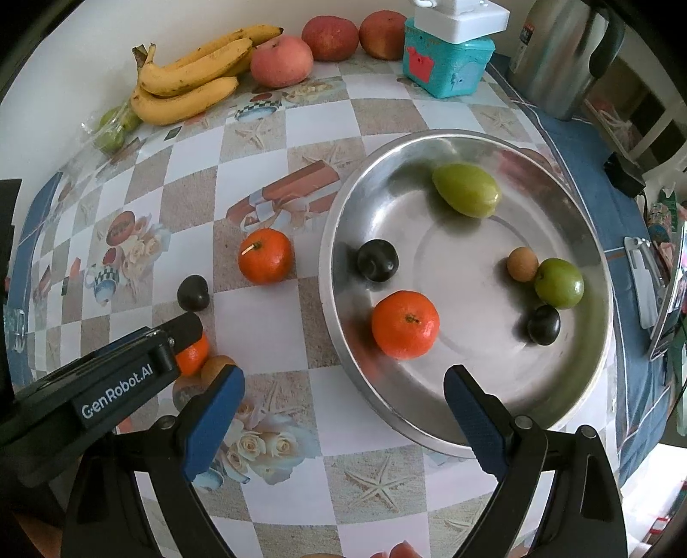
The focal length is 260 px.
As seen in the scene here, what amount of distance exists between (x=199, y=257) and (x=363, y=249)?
129mm

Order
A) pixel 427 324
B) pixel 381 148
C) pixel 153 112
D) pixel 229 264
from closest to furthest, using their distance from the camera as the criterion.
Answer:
pixel 427 324
pixel 381 148
pixel 229 264
pixel 153 112

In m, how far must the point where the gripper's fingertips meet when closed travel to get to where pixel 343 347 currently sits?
0.01

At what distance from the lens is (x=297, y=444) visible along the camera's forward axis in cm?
15.3

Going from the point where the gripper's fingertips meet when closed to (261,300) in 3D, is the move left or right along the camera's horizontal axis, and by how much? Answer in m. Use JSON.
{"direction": "left", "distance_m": 0.057}

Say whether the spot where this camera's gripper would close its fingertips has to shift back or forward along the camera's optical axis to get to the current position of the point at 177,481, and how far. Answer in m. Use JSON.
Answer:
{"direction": "back", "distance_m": 0.086}

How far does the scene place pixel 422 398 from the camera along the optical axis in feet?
0.49

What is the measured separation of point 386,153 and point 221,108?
221 millimetres

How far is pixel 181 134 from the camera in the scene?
8.69 inches

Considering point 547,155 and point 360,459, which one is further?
point 547,155

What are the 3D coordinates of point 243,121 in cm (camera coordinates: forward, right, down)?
(21.5, -10.2, -17.9)

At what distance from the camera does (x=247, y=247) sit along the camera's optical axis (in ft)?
0.48

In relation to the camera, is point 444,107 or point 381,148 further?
point 444,107

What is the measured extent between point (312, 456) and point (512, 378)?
0.15 metres

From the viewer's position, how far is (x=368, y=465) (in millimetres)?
148

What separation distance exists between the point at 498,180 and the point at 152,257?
0.31 meters

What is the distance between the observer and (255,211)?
19.0 cm

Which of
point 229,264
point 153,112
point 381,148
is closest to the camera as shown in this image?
point 381,148

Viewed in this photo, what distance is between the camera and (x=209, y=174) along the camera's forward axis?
0.20 m

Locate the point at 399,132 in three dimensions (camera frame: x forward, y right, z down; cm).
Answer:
(20.1, 5.2, -14.7)

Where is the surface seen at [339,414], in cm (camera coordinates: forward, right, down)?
(15.7, -0.2, 7.6)

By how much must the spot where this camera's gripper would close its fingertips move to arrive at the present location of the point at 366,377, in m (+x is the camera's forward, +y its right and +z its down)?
(0.002, 0.012, 0.006)

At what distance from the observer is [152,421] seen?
15.9cm

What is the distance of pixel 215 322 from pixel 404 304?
0.429ft

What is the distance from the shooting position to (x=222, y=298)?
17.8 centimetres

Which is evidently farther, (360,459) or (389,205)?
(389,205)

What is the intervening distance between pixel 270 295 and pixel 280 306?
0.43 inches
